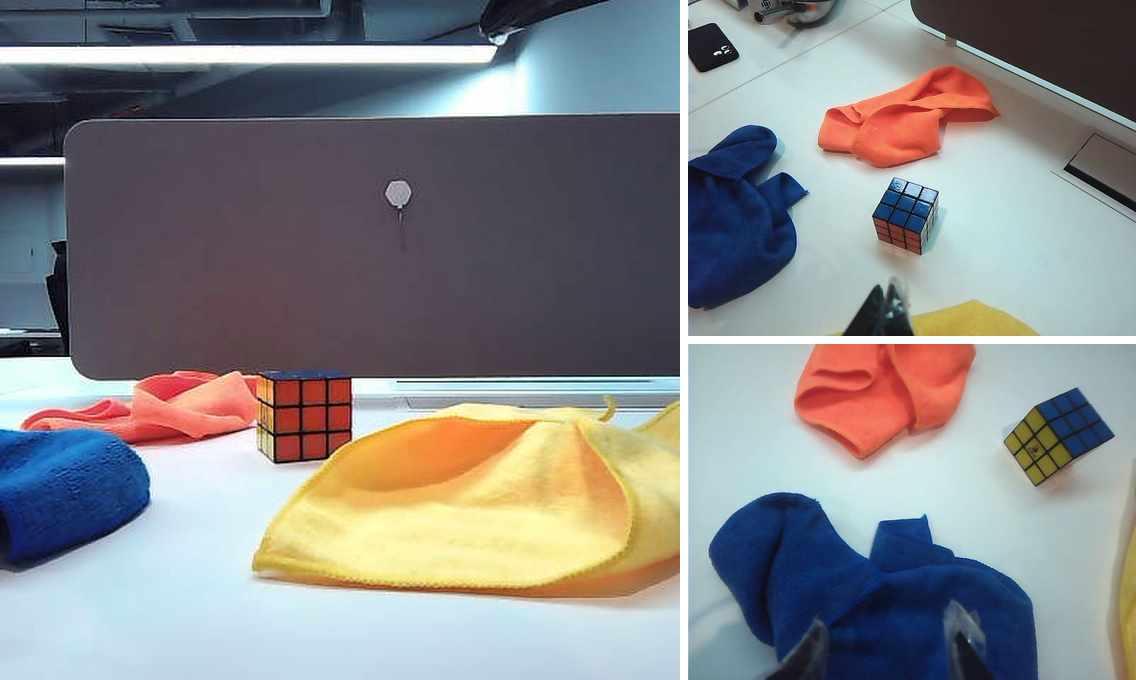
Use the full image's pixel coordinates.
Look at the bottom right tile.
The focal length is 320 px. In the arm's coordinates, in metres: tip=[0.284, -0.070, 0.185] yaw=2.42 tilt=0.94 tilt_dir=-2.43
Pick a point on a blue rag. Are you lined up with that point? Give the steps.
Blue rag: pixel (891, 603)
Going straight down, the gripper lands at: (864, 648)
Error right in the image ≈ 0.015 m
Error up in the image ≈ 0.029 m
Image right, in the arm's axes = (cos(yaw), sin(yaw)) = (cos(2.42), sin(2.42)) = (-0.751, 0.661)
Image up, in the arm's axes = (-sin(yaw), cos(yaw)) = (-0.661, -0.751)
Move = error right × image right + error up × image up = 0.015 × (-0.751, 0.661) + 0.029 × (-0.661, -0.751) = (-0.030, -0.012) m
Target = tip + move = (0.284, -0.070) + (-0.030, -0.012) = (0.254, -0.082) m
Length of the move = √((-0.030)² + (-0.012)²) = 0.032 m
Lined up (within 0.02 m)? 0.032 ≥ 0.02, so no
